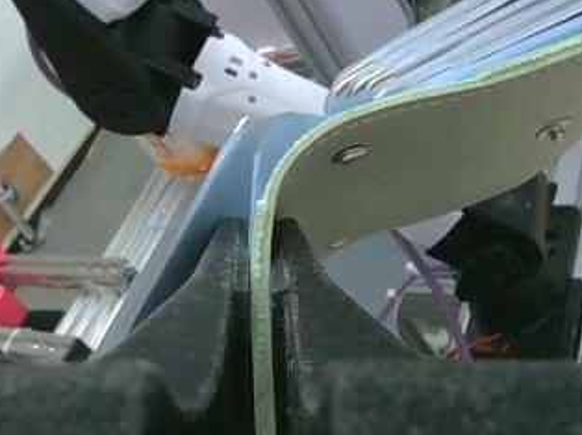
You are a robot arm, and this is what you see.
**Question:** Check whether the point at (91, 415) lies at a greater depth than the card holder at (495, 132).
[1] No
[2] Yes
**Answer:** 1

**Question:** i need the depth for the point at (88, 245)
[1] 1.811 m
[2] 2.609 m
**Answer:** 2

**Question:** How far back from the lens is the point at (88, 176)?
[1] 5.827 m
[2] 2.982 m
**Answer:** 2

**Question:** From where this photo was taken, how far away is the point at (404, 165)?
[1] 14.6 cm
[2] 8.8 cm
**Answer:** 1

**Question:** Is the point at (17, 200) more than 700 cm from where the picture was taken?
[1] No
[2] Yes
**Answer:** 1

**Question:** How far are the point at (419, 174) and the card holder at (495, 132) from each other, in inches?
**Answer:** 0.7 in.

